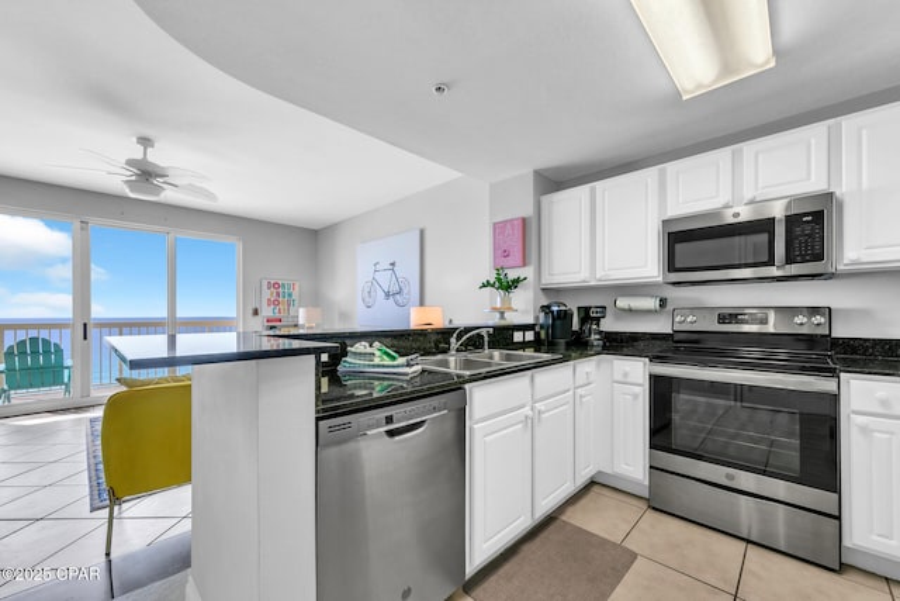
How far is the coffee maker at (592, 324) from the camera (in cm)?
281.2
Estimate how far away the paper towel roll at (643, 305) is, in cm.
261.1
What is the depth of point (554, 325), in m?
2.84
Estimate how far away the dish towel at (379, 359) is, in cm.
158.8
